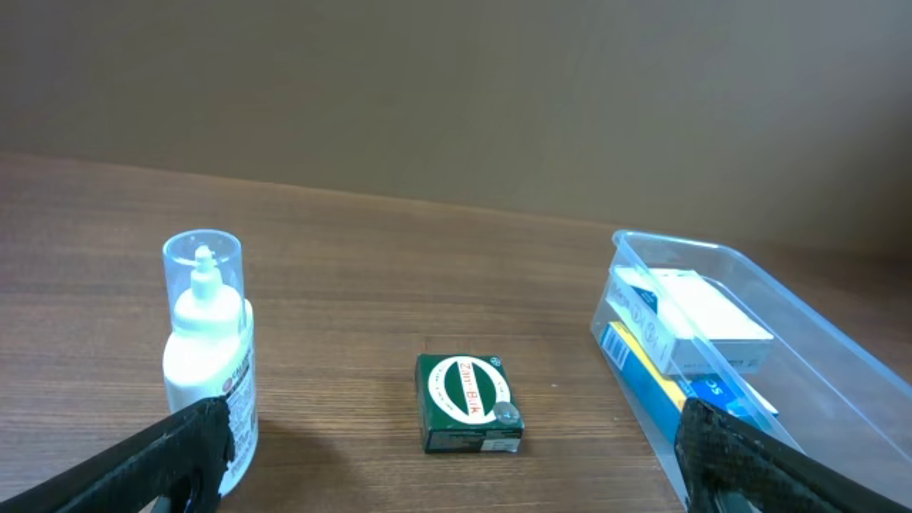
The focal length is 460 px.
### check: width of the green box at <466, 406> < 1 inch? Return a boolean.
false

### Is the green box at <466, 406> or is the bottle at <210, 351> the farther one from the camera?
the green box

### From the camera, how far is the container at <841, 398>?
12.5 inches

